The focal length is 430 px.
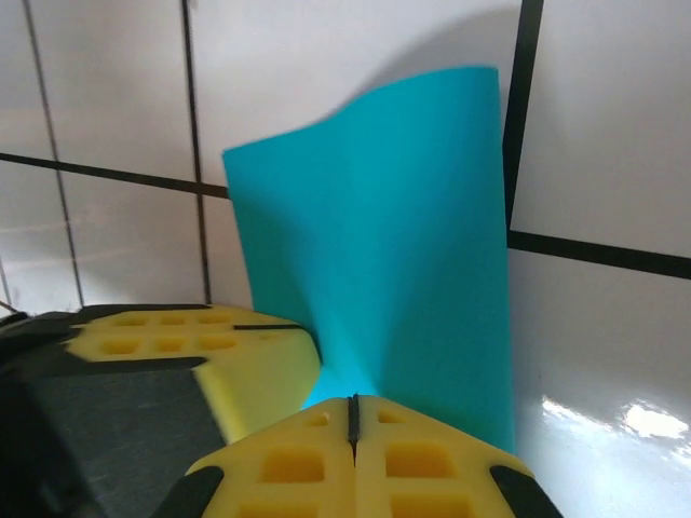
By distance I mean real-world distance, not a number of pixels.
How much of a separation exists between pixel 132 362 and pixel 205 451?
0.03 metres

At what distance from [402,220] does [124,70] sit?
122 millimetres

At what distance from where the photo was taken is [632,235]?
0.08m

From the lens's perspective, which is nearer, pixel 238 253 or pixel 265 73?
pixel 265 73

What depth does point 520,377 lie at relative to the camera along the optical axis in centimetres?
9.9

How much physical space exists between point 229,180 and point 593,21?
10.2cm

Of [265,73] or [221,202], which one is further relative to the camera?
[221,202]

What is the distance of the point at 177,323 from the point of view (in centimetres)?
12.9

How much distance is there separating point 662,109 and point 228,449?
9.3 cm

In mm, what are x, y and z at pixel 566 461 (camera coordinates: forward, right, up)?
(98, 52, -46)

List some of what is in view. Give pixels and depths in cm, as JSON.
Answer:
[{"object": "paper", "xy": [389, 270], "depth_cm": 10.0}]

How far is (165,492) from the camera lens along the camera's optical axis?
4.00 inches

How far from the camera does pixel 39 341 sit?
11.2 centimetres

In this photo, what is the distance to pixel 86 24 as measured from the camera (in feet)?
0.51

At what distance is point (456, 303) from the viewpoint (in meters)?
0.09

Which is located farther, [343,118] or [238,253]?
[238,253]

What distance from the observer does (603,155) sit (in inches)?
3.12

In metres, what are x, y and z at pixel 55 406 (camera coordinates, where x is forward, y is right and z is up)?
(0.091, -0.063, -0.031)
